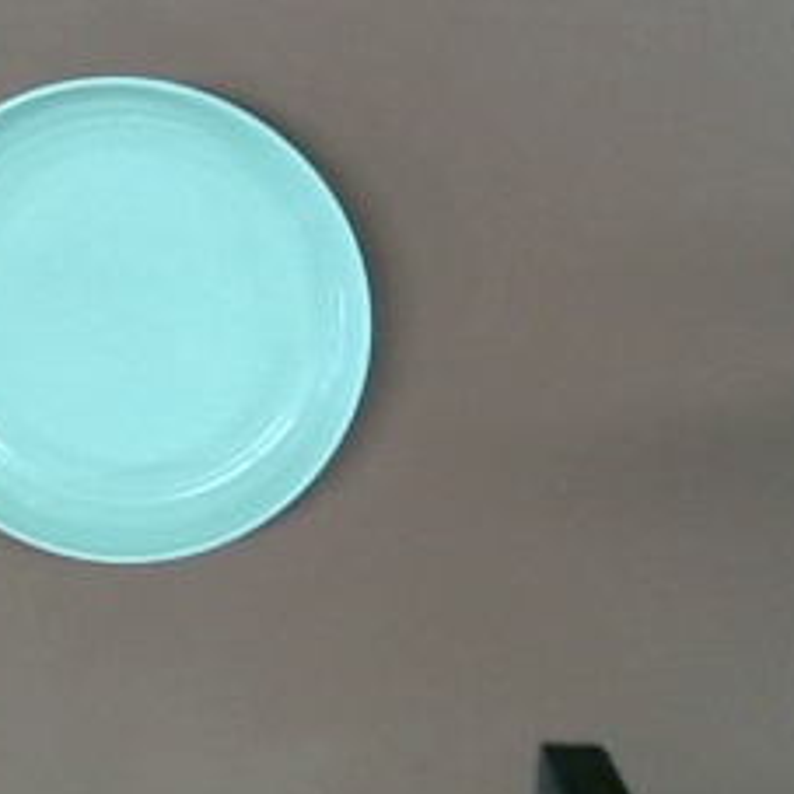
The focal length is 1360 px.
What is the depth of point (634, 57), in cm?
53.3
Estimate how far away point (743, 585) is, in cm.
57.7
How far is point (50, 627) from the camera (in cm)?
59.3
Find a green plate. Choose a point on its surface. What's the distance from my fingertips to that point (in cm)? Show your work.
Where the fingertips would meet: pixel (150, 774), depth ≈ 16.4 cm
Green plate: pixel (120, 323), depth ≈ 55.9 cm
Forward = object depth − fingertip depth = 55.9 − 16.4 = 39.5 cm
Right of the fingertips ≈ -3.8 cm
Down from the fingertips ≈ -4.3 cm
Total distance = √(forward² + right² + down²) = √(39.5² + (-3.8)² + (-4.3)²) = 39.9 cm
